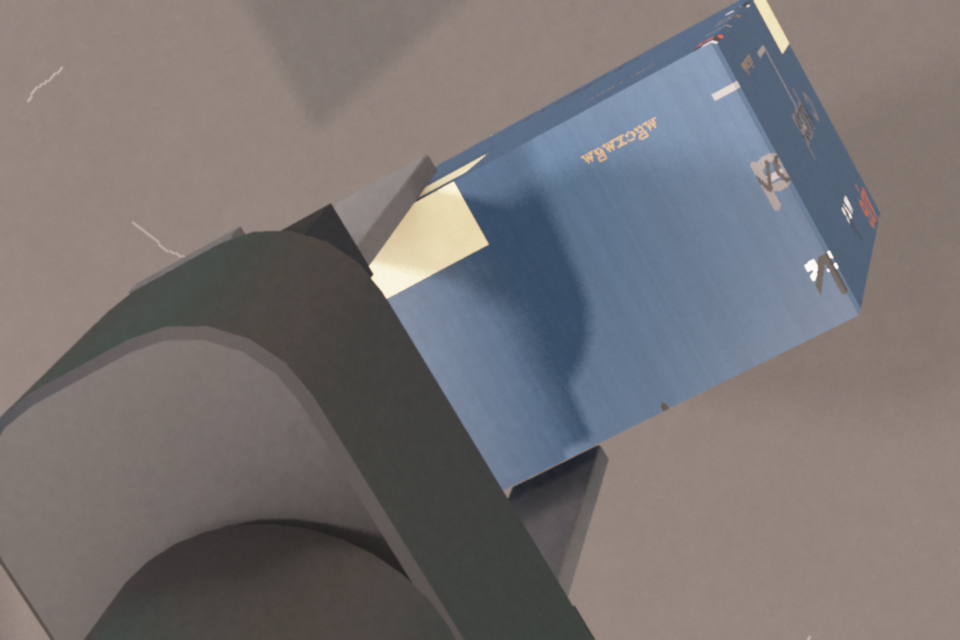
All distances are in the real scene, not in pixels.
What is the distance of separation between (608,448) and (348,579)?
1.316 ft

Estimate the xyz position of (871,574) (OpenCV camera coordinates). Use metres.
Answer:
(0.119, 0.078, 0.705)

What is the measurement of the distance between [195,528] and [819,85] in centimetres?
43.5

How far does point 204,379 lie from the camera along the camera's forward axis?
1.044 feet

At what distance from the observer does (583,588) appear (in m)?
0.702

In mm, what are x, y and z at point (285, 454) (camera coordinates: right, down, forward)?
(-27, 19, 320)

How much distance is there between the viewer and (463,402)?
0.464 m

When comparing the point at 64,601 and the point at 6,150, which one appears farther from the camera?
the point at 6,150

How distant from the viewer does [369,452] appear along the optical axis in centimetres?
32.7

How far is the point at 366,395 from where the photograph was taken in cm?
33.6

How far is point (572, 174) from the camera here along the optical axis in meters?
0.448

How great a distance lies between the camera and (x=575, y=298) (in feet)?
1.490

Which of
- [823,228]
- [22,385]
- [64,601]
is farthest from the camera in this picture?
[22,385]

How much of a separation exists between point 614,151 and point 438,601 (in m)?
0.144

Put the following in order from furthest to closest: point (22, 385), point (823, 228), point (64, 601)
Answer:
point (22, 385) → point (823, 228) → point (64, 601)

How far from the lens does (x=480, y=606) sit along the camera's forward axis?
13.29 inches

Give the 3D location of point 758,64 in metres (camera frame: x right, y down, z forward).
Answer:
(0.057, -0.052, 0.473)

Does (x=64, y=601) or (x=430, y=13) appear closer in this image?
(x=64, y=601)

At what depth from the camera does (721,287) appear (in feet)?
1.469

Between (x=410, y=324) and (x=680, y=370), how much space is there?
55 millimetres

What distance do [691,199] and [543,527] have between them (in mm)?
72

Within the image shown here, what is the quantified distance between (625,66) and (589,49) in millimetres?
201
